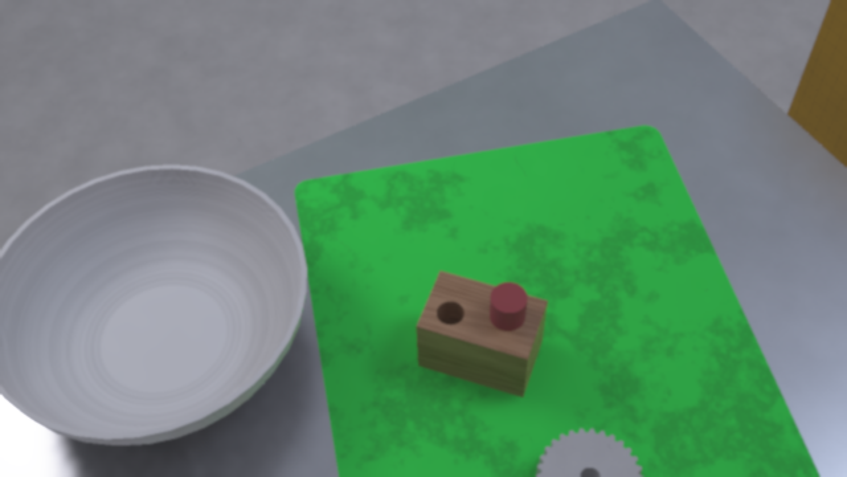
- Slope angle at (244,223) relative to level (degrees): 56
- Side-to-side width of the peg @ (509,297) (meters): 0.020
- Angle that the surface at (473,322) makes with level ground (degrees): 0
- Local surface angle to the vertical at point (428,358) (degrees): 0
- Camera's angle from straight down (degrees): 37
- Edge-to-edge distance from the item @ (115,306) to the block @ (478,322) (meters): 0.062
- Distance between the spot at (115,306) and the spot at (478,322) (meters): 0.220
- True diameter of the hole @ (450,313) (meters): 0.015
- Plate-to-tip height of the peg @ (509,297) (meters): 0.018
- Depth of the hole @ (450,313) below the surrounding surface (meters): 0.018
